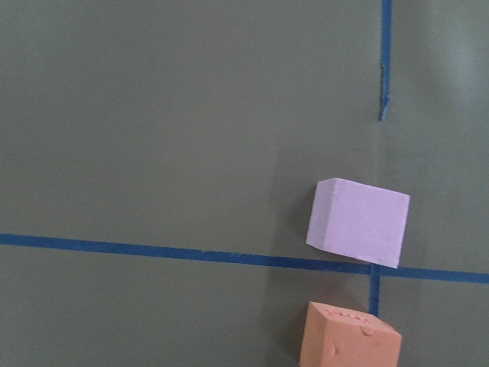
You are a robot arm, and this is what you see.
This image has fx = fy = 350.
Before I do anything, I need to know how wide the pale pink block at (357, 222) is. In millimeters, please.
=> approx. 73 millimeters
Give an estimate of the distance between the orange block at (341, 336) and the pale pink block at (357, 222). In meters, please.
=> approx. 0.087 meters
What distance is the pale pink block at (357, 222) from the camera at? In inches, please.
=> approx. 10.9 inches
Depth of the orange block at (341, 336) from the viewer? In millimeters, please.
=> approx. 265 millimeters
